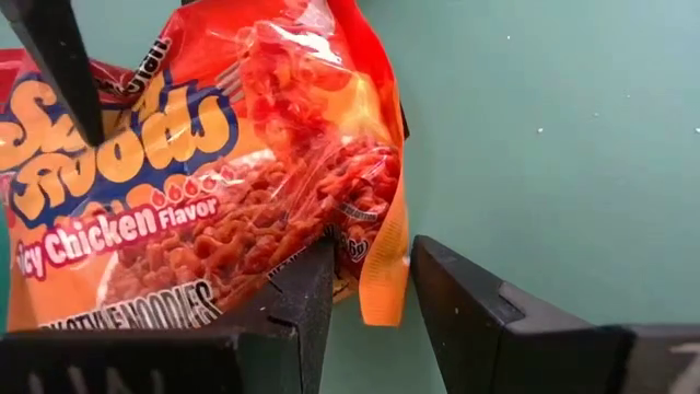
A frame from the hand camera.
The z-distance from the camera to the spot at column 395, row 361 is 10.4 centimeters.
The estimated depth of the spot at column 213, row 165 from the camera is 9.0 centimeters.
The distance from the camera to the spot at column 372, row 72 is 9.8 centimeters.
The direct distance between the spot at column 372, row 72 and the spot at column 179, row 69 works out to 5.3 centimeters.
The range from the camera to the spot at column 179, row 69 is 9.7 centimeters.
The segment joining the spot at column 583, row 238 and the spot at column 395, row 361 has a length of 6.4 centimeters.
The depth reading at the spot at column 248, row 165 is 9.0 centimeters.
